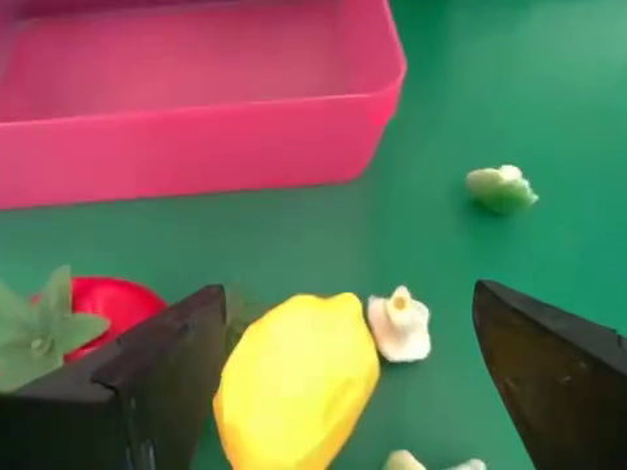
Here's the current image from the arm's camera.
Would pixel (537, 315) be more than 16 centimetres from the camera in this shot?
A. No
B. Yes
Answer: A.
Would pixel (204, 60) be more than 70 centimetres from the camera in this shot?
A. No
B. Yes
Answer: A.
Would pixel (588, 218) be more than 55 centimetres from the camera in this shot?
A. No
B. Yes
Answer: A.
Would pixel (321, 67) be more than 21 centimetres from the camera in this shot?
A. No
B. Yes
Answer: B.
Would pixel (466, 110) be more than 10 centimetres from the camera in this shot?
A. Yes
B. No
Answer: A.
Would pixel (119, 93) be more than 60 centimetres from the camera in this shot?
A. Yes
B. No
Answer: B.
